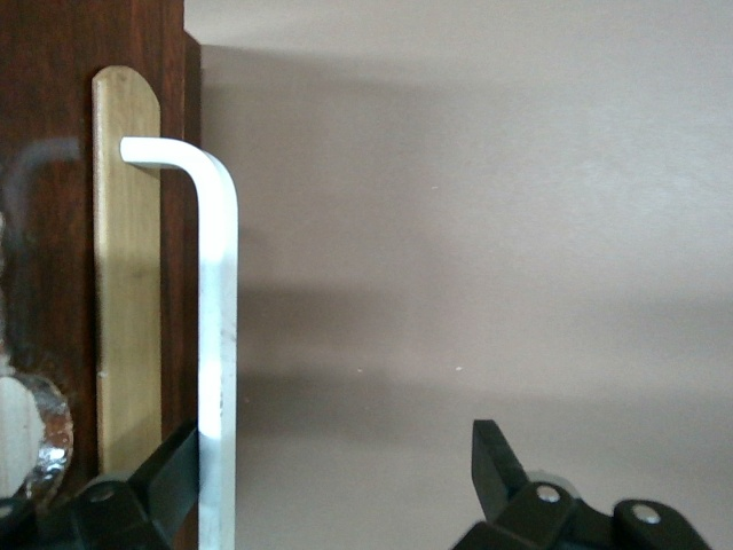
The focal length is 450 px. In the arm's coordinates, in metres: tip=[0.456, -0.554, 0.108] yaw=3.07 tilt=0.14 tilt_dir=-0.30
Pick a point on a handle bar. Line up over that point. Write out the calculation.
Handle bar: at (218, 344)
Where the gripper would land: (379, 368)
Offset right in the picture: about -0.028 m
Offset up in the picture: about 0.046 m
Picture right, in the arm's axes = (cos(yaw), sin(yaw)) = (cos(3.07), sin(3.07)) = (-0.997, 0.072)
Picture up, in the arm's axes = (-sin(yaw), cos(yaw)) = (-0.072, -0.997)
Move = offset right * picture right + offset up * picture up = -0.028 * (-0.997, 0.072) + 0.046 * (-0.072, -0.997) = (0.025, -0.048) m
Goal = tip + move = (0.456, -0.554) + (0.025, -0.048) = (0.481, -0.602) m
Length of the move = sqrt(0.025^2 + (-0.048)^2) = 0.054 m
Lined up already (within 0.02 m)? 0.054 >= 0.02, so no
